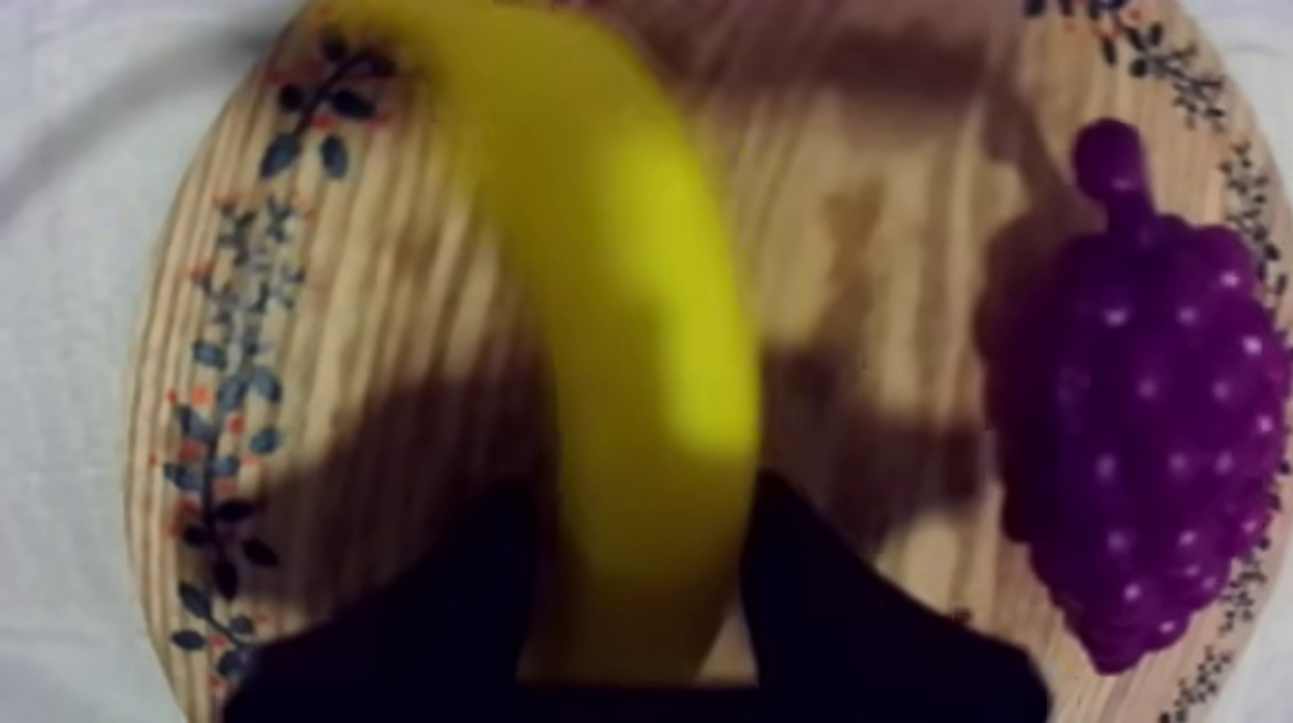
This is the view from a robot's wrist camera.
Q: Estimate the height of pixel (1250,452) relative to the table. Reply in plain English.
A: Its height is 4.9 cm.
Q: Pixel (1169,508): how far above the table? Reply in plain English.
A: It's 4.4 cm up.
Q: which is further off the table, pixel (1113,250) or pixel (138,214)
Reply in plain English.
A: Pixel (1113,250) is higher.
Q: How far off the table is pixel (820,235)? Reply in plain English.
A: It's 0.0 cm up.
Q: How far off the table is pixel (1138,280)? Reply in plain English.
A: It's 3.6 cm up.
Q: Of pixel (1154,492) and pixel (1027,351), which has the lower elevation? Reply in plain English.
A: It's pixel (1027,351).
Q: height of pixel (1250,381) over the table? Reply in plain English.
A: Its height is 4.8 cm.
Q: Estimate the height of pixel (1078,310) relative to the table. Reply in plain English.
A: Its height is 2.8 cm.
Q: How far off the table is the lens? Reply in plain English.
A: The camera is at 13.1 cm.
